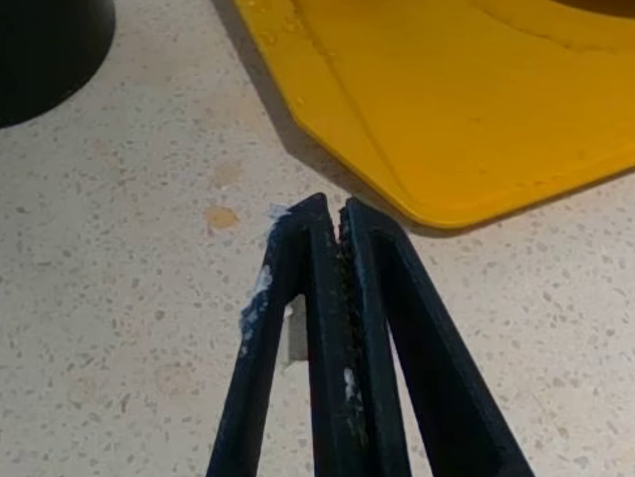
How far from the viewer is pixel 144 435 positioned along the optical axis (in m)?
0.329

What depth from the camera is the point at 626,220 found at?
392mm

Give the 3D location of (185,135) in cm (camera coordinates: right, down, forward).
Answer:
(-6.5, -4.9, 40.9)

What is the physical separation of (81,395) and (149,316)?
4.3 centimetres

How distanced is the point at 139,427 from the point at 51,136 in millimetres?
156

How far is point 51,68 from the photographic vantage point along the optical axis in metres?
0.399

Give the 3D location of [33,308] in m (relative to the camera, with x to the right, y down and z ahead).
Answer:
(-0.123, 0.030, 0.357)

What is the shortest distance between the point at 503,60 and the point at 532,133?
4.6 cm

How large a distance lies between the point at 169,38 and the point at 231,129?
0.069 metres

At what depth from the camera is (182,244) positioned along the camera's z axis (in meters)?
0.377

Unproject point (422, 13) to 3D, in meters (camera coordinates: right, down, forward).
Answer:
(0.052, -0.117, 0.455)

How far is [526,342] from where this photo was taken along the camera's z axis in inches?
14.08

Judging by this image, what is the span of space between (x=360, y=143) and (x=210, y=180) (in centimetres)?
7.2

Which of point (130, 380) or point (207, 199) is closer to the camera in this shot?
point (130, 380)

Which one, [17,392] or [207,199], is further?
[207,199]

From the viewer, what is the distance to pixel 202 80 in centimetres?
42.9

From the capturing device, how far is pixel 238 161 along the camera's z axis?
0.402 meters

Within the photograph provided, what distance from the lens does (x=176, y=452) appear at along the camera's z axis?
32.7 cm

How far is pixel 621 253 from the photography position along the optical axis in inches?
15.08

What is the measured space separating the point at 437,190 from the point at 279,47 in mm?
99
